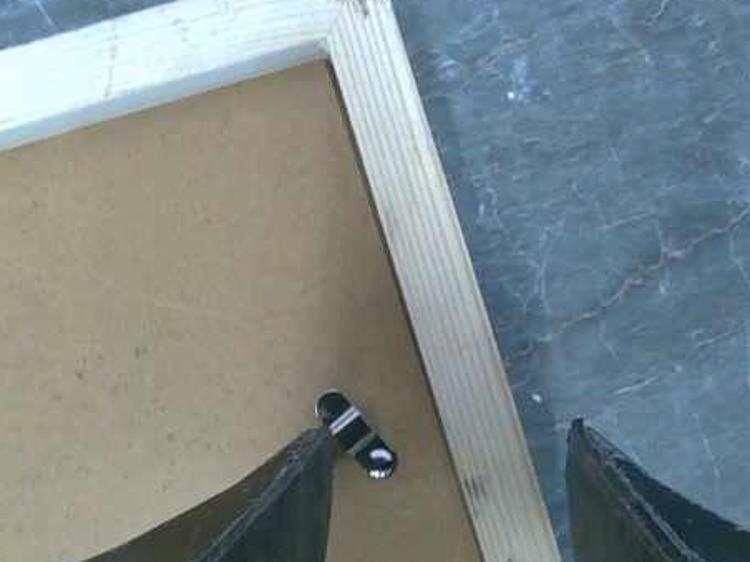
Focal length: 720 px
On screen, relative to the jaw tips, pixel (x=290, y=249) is higher.
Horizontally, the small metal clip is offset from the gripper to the left.
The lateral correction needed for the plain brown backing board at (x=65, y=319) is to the left.
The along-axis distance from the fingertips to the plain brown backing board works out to 2 centimeters.
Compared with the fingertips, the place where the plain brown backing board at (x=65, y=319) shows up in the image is higher.
